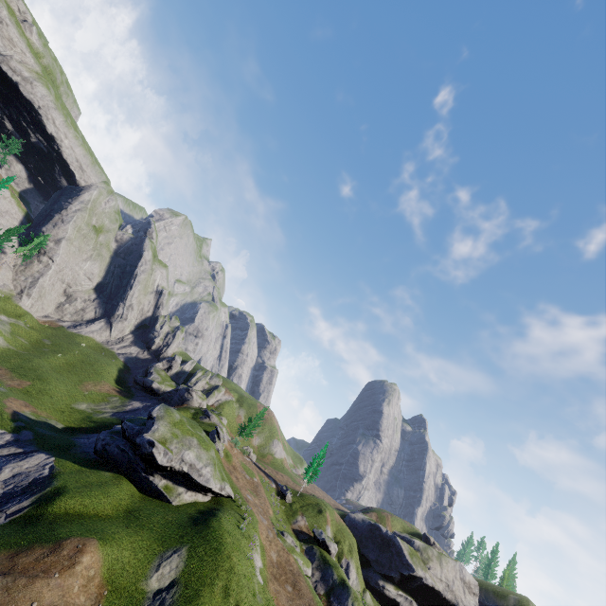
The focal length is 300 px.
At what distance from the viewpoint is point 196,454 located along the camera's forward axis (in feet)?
111

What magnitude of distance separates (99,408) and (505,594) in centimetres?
8390

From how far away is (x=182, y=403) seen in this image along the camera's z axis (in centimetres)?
5634

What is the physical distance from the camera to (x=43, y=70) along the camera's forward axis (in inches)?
2889

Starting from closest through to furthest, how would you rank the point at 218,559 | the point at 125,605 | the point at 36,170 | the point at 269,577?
the point at 125,605
the point at 218,559
the point at 269,577
the point at 36,170

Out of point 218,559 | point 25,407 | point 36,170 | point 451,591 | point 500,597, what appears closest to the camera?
point 218,559

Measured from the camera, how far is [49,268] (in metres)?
66.6

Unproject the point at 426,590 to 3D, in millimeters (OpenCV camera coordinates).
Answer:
(21053, 48963, 51625)

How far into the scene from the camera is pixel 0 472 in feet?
87.2

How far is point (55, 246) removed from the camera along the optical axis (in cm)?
6862

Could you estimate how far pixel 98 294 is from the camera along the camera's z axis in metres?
77.7

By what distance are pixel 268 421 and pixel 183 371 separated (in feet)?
80.0

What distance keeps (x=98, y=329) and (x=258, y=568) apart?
64476 mm

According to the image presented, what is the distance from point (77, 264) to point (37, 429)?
51.6 meters

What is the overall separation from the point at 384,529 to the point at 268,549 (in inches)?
1361

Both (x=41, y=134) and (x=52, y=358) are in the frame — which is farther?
(x=41, y=134)

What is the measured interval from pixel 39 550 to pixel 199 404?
37248 millimetres

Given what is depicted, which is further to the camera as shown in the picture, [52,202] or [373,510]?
[52,202]

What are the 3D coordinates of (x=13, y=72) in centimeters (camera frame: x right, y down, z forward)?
(-6361, -5070, 6662)

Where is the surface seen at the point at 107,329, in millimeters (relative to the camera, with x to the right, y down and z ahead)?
(-47148, 6279, 73062)

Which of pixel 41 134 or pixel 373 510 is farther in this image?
pixel 41 134

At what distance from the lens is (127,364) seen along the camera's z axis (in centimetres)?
6919

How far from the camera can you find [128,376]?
6594cm
